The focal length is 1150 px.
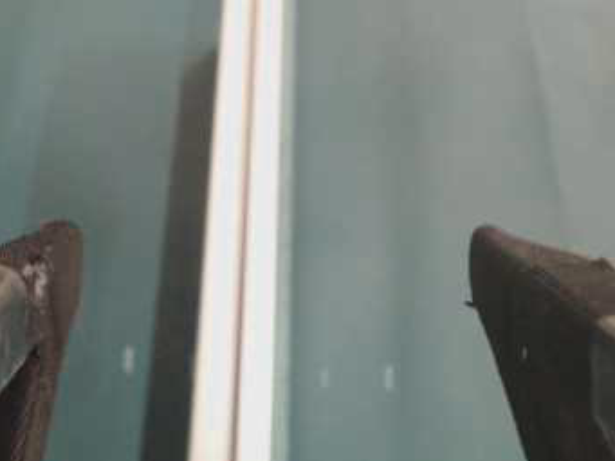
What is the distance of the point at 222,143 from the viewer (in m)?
0.54

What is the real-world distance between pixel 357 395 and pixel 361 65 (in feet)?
0.62

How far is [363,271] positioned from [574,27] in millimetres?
216

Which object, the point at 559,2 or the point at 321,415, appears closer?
the point at 321,415

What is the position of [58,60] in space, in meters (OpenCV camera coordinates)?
(-0.125, -0.085, 0.573)

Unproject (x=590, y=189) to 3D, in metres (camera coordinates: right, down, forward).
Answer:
(0.141, -0.020, 0.571)

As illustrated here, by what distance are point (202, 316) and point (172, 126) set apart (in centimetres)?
11.3

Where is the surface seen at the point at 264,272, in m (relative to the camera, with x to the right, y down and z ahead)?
(-0.019, 0.018, 0.501)

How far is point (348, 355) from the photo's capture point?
0.50m

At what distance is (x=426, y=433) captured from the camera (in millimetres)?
486

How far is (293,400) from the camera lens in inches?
19.27

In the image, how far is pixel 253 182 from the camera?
0.53m

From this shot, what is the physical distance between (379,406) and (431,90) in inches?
7.23

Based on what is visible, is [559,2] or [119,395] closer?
[119,395]

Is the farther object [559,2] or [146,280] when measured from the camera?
[559,2]

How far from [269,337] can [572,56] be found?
0.842 ft

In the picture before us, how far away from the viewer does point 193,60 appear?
0.58 m

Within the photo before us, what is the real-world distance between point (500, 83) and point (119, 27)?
7.91 inches

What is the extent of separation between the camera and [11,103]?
1.815 feet

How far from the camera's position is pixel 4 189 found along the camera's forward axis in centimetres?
52.3

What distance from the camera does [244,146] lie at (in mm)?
542
